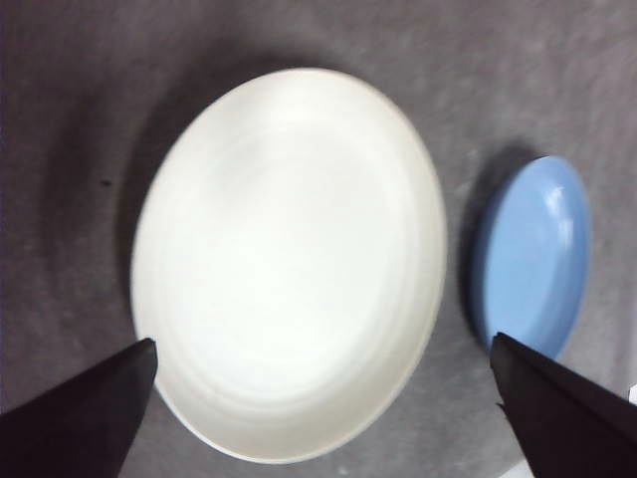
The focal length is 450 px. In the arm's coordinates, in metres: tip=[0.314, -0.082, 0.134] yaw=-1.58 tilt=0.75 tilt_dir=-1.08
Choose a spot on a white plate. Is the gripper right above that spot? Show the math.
White plate: pixel (289, 256)
Going straight down, the gripper lands at: (177, 301)
Offset right in the picture ~ 0.066 m
Offset up in the picture ~ 0.018 m
Picture right, in the arm's axes = (cos(yaw), sin(yaw)) = (cos(-1.58), sin(-1.58)) = (-0.009, -1.000)
Picture up, in the arm's axes = (-sin(yaw), cos(yaw)) = (1.000, -0.009)
Move = offset right * picture right + offset up * picture up = 0.066 * (-0.009, -1.000) + 0.018 * (1.000, -0.009) = (0.017, -0.066) m
Goal = tip + move = (0.314, -0.082) + (0.017, -0.066) = (0.331, -0.148) m
Length of the move = sqrt(0.017**2 + (-0.066)**2) = 0.068 m
Lined up (within 0.02 m)? 0.068 >= 0.02, so no
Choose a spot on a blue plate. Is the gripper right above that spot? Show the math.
Blue plate: pixel (533, 239)
Going straight down, the gripper lands at: (177, 301)
Offset right in the picture ~ 0.343 m
Offset up in the picture ~ 0.021 m
Picture right, in the arm's axes = (cos(yaw), sin(yaw)) = (cos(-1.58), sin(-1.58)) = (-0.009, -1.000)
Picture up, in the arm's axes = (-sin(yaw), cos(yaw)) = (1.000, -0.009)
Move = offset right * picture right + offset up * picture up = 0.343 * (-0.009, -1.000) + 0.021 * (1.000, -0.009) = (0.018, -0.343) m
Goal = tip + move = (0.314, -0.082) + (0.018, -0.343) = (0.332, -0.425) m
Length of the move = sqrt(0.018**2 + (-0.343)**2) = 0.343 m
Lined up (within 0.02 m)? 0.343 >= 0.02, so no
